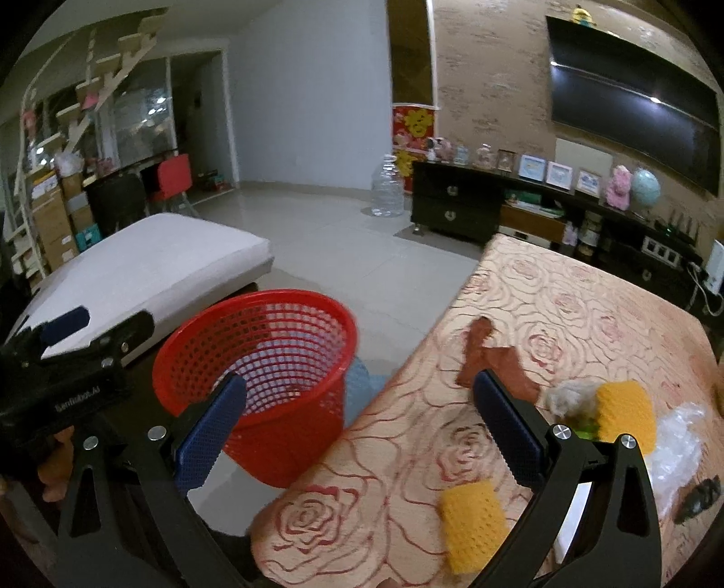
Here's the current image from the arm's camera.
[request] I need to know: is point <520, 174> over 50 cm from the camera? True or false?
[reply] true
